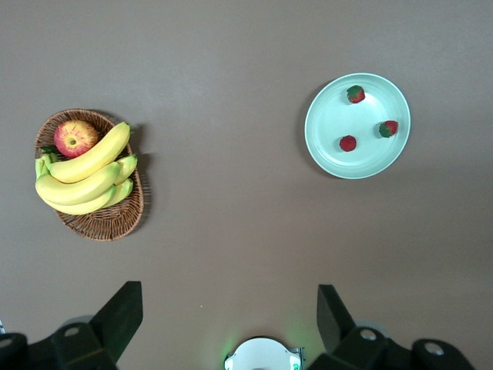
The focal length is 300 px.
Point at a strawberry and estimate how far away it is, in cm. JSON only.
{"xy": [355, 92], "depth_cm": 54.7}
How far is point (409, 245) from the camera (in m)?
0.647
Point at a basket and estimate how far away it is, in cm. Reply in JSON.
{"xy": [108, 223], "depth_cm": 65.4}
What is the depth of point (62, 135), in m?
0.552
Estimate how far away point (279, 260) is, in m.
0.671
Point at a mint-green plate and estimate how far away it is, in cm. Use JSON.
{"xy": [334, 119], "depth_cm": 58.4}
